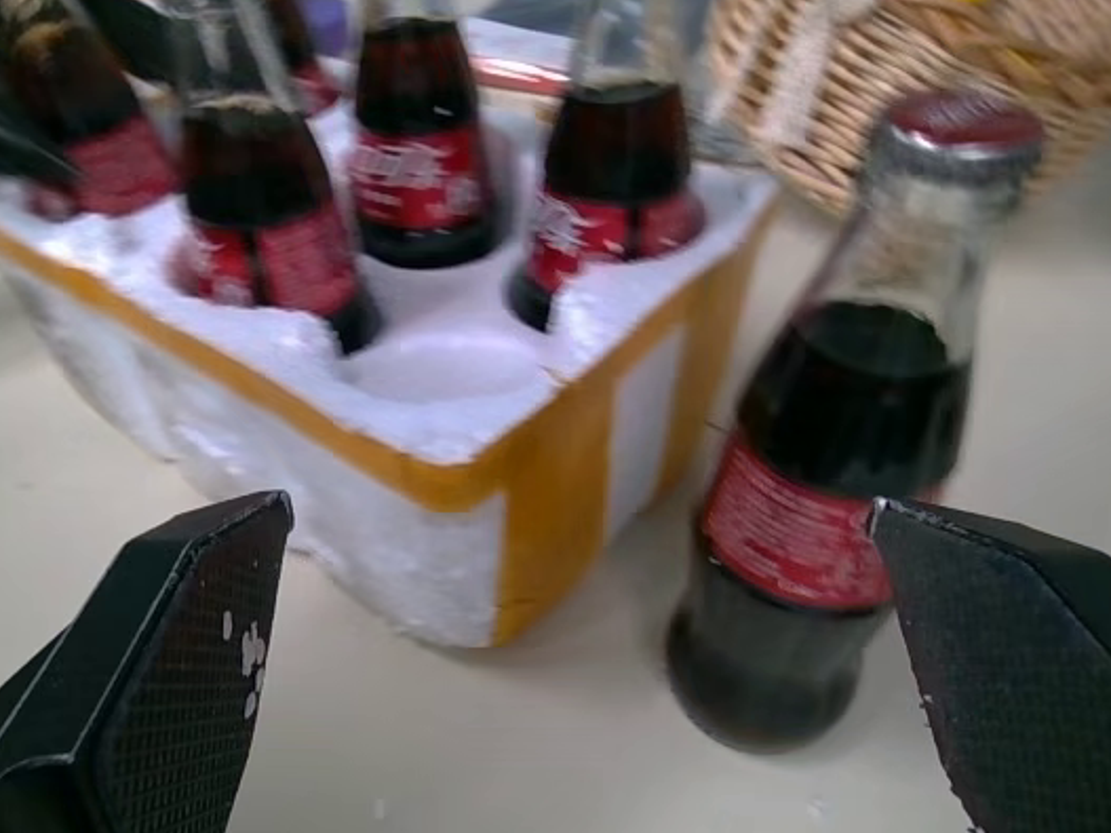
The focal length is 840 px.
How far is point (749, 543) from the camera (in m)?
0.193
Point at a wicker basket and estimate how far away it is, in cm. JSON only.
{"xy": [924, 41], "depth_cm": 34.7}
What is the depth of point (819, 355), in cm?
16.9
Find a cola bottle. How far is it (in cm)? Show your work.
Location: (850, 416)
Edge pixels: (756, 374), (955, 461)
Apparent span = sqrt((955 - 756)^2 + (461 - 374)^2) = 217 px
Physical span: about 4.5 cm
Distance = focal length * physical span / apparent span = 840 * 4.5 / 217 = 17.4 cm
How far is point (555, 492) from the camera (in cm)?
22.7
